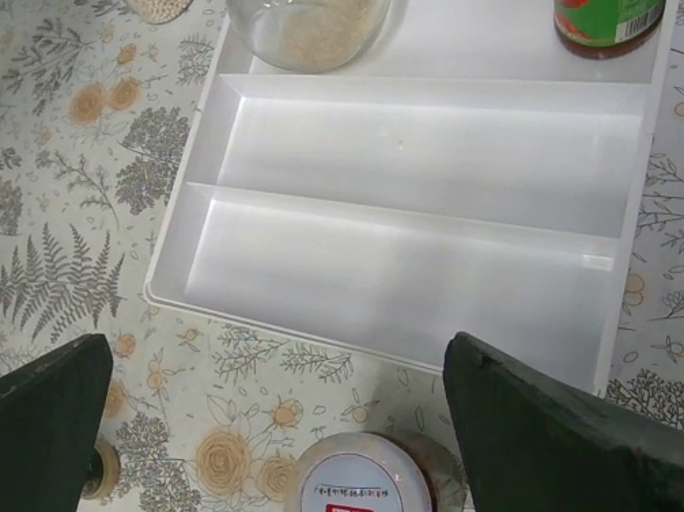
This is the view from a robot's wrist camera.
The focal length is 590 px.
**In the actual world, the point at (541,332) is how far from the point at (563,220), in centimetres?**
6.2 cm.

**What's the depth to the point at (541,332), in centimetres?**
32.3 cm.

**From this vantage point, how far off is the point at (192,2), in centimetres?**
47.8 cm.

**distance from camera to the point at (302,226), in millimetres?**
389 mm.

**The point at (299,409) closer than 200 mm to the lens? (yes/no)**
No.

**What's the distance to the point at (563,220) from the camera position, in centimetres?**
33.2 cm.

